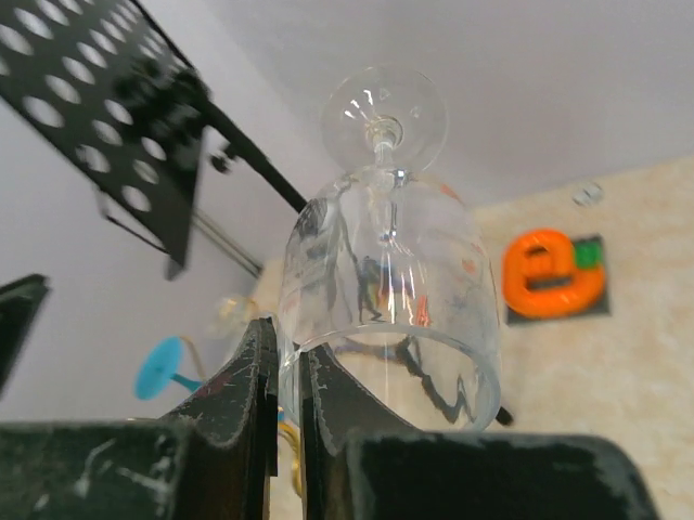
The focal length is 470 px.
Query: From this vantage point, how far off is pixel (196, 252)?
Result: Approximately 43.0 inches.
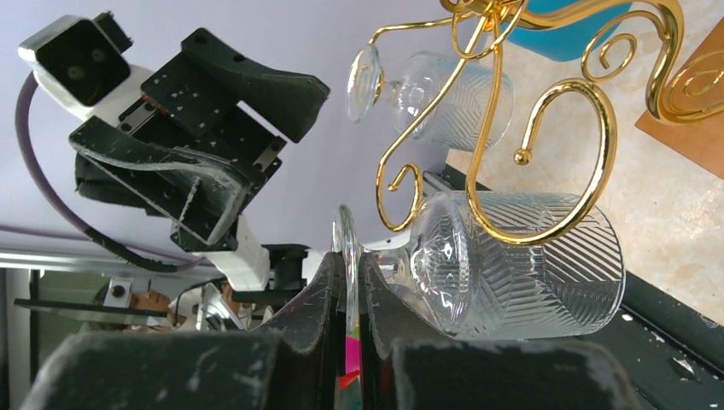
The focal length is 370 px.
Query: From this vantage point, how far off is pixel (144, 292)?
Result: Approximately 28.6 inches.
